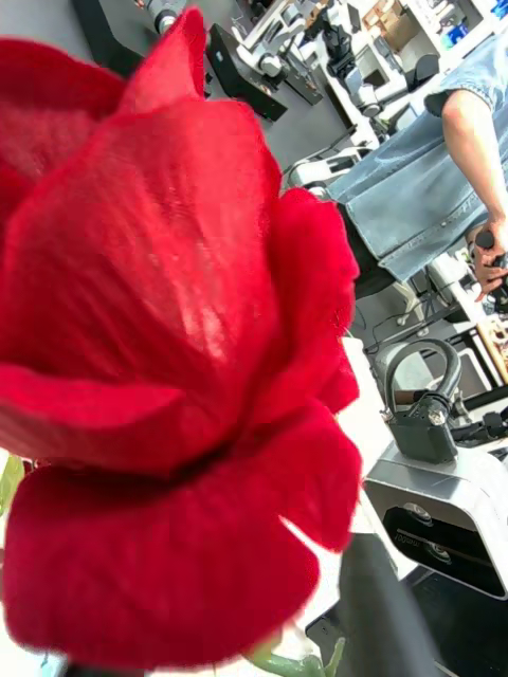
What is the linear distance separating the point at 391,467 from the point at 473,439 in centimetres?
90.0

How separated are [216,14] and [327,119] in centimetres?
192.4

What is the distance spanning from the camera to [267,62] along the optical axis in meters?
3.382

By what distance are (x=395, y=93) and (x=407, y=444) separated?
213.7 cm

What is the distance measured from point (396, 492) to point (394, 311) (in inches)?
145.18

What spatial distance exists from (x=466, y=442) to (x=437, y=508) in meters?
0.919

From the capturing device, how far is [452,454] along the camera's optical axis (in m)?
0.133

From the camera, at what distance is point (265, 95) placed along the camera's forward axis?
3320 millimetres

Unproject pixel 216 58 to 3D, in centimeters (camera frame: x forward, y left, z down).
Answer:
(319.7, 27.5, -218.3)

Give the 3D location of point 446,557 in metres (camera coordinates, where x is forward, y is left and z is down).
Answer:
(0.140, -0.066, 0.075)

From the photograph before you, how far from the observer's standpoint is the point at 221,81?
319.1 cm

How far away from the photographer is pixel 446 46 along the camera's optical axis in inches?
157.81

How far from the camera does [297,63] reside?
15.350ft

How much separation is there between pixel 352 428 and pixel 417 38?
5023 mm

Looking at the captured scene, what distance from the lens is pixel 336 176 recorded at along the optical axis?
1892 mm

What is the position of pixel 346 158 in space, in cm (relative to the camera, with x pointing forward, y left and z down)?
(192.7, -44.2, -84.4)

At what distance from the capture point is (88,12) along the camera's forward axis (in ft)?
7.028

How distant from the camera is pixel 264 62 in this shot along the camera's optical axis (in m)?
3.378
